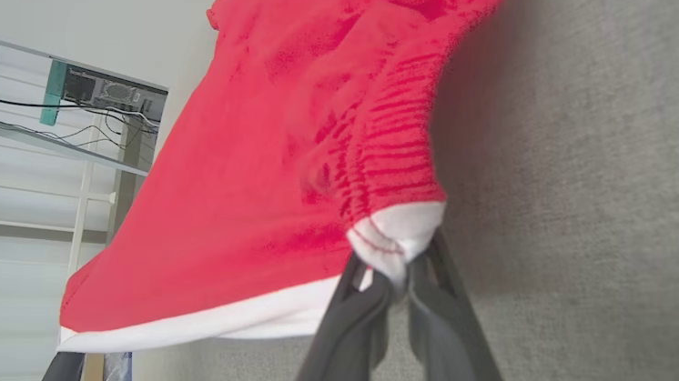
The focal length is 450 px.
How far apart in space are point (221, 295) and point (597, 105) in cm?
14.1

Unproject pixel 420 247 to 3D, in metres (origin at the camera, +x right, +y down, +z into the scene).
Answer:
(0.016, 0.011, 0.088)

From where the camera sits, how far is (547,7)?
118 mm

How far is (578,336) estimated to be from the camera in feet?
0.33

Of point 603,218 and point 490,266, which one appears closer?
point 603,218

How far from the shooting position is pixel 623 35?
0.10 metres

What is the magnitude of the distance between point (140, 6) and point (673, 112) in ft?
3.44

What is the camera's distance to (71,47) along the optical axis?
105.2 centimetres

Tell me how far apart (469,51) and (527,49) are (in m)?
0.02

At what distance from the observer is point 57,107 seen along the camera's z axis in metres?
1.33

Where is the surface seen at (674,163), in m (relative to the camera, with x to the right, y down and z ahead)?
(0.070, -0.006, 0.085)

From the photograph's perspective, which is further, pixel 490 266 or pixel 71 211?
pixel 71 211

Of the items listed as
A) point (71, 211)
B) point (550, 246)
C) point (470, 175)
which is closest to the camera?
point (550, 246)

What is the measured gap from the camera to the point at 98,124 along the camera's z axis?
171.5 cm

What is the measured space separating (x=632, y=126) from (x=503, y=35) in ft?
0.17

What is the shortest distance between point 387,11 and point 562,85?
2.45 inches

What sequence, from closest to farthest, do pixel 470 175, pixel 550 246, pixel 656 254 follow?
pixel 656 254, pixel 550 246, pixel 470 175

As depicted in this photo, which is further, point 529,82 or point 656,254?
point 529,82

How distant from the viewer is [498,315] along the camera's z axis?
121 mm

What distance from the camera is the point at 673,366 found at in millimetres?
82

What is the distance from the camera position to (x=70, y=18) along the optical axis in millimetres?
985

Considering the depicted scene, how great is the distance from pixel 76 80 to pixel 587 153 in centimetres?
152.6

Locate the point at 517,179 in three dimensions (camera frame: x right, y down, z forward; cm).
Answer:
(4.9, -0.3, 11.9)
